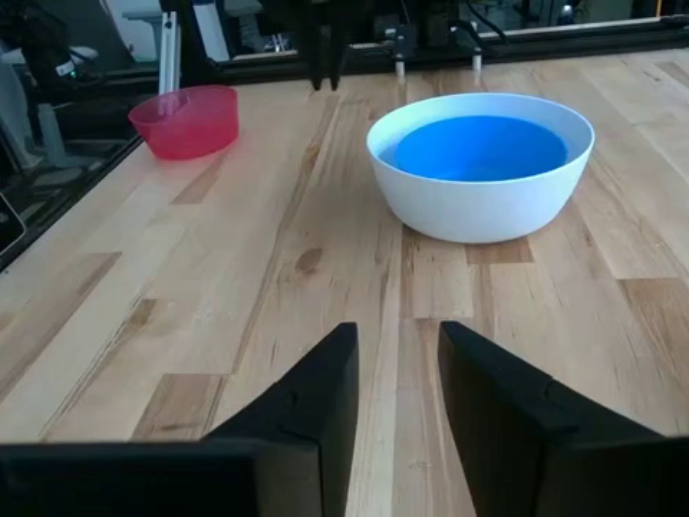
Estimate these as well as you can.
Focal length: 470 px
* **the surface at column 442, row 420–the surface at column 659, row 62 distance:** 60.9 cm
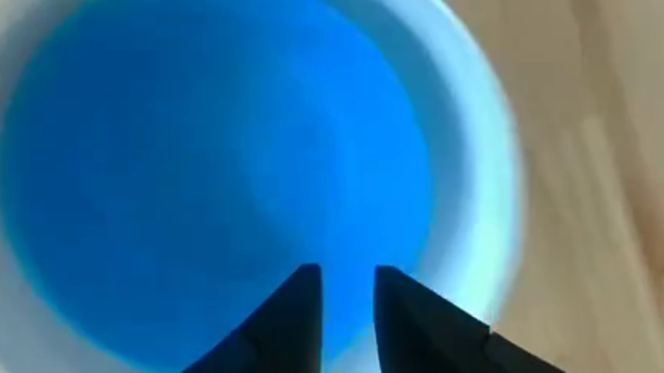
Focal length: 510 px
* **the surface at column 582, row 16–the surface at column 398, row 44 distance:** 9.6 cm
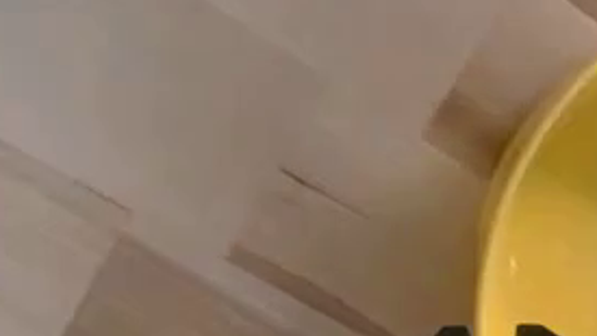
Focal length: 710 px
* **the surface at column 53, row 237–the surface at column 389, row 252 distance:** 7.3 cm
